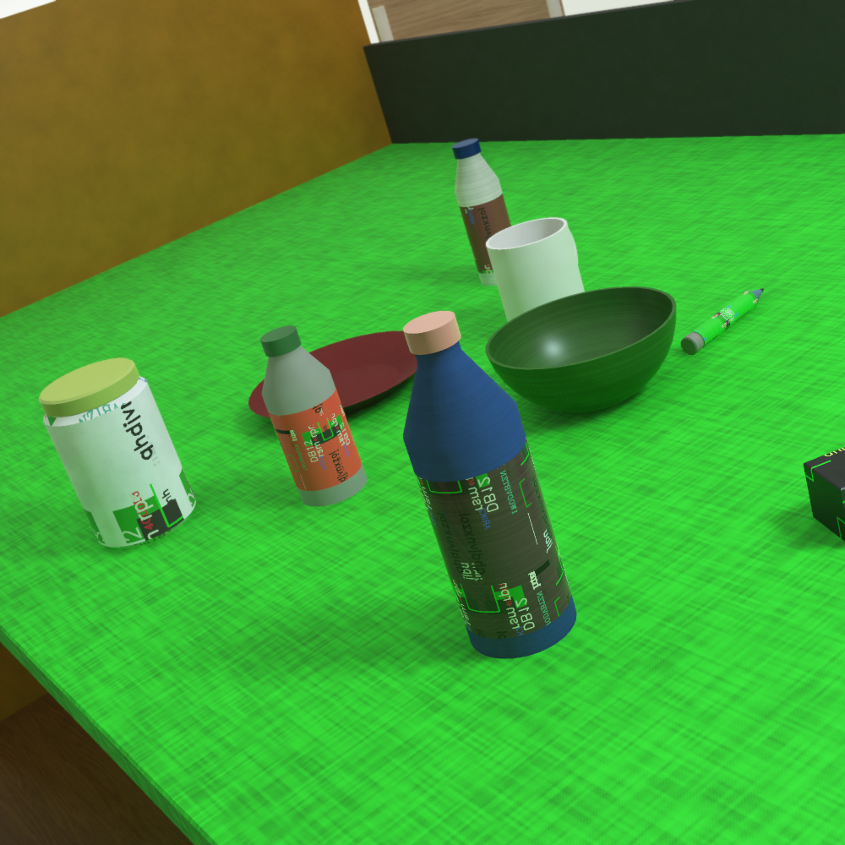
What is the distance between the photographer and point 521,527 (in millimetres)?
711

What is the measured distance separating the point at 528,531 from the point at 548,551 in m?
0.024

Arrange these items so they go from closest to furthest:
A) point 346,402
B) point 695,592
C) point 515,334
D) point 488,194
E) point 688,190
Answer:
point 695,592
point 515,334
point 346,402
point 488,194
point 688,190

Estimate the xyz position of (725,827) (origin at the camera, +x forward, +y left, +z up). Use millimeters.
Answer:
(574, -140, -187)

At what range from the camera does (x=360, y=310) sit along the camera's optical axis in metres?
1.456

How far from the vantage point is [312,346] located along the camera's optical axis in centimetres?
138.9

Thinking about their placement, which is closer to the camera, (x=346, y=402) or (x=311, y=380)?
(x=311, y=380)

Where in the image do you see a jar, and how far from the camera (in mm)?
(117, 453), 1003 mm

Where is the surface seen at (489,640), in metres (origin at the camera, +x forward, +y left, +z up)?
(0.743, -0.040, -0.131)

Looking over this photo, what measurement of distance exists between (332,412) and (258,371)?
39.6cm

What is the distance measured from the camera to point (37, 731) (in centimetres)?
203.1

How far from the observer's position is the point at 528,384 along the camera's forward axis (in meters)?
0.986

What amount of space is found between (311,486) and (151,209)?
4.014 ft

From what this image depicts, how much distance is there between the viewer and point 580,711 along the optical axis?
68.0 cm

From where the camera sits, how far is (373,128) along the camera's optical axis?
91.09 inches

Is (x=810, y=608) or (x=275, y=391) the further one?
(x=275, y=391)

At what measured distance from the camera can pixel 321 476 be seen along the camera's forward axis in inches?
39.21

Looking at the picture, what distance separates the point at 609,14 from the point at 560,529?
3.642ft

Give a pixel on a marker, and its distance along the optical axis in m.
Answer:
(720,321), 1.078 m
